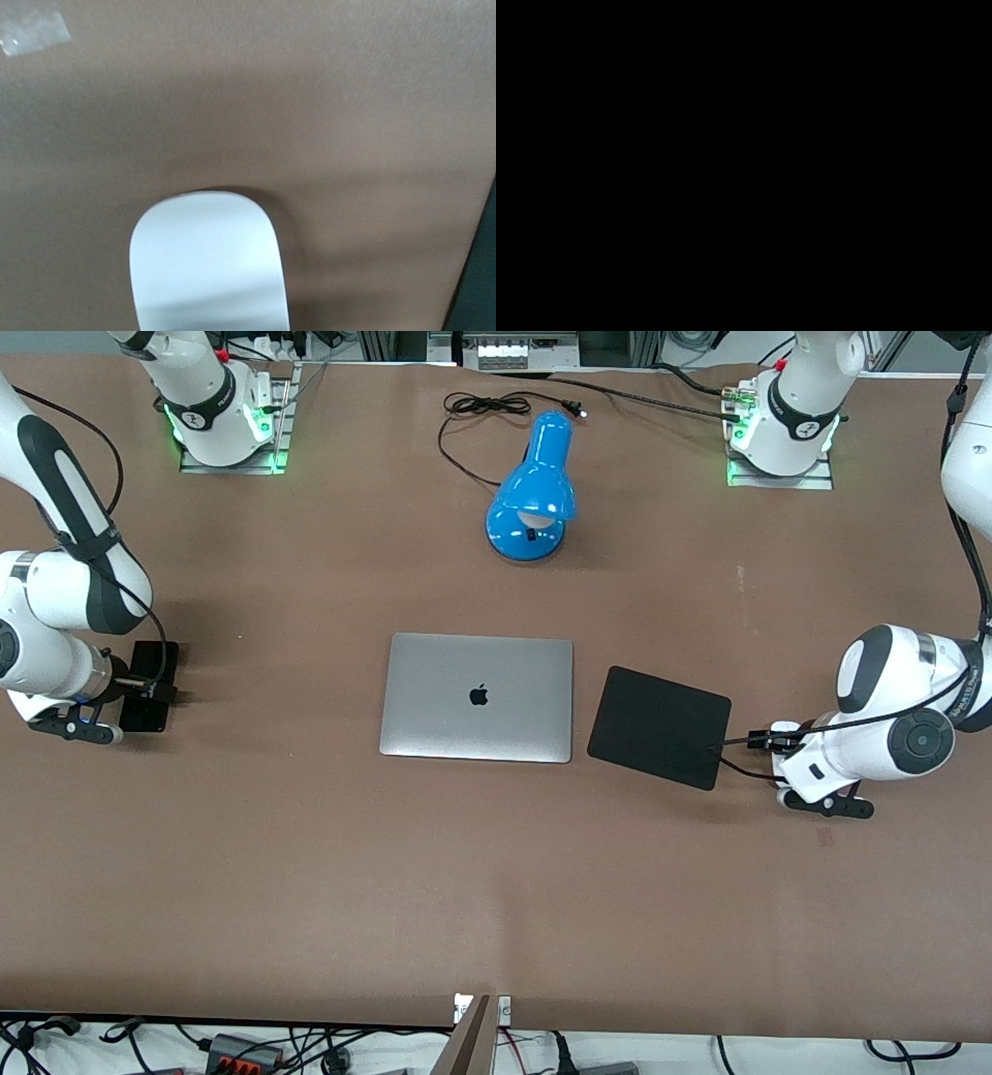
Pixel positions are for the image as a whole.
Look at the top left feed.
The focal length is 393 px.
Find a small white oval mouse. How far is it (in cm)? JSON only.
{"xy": [213, 305], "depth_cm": 15.1}
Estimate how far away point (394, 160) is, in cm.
15.3
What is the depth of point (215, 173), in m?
0.152
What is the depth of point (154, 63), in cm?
13.7
